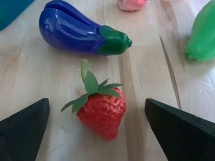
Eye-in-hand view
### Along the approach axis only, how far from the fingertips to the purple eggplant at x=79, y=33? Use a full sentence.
In the gripper's forward direction, the gap from the tips to the purple eggplant at x=79, y=33 measures 0.019 meters.

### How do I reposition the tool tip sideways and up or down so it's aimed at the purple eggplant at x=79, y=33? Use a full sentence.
The in-plane displacement between the gripper axis and the purple eggplant at x=79, y=33 amounts to 0.017 meters to the left and 0.050 meters up.

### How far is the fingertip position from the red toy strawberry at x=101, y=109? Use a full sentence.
The straight-line distance between the gripper tips and the red toy strawberry at x=101, y=109 is 0.025 meters.

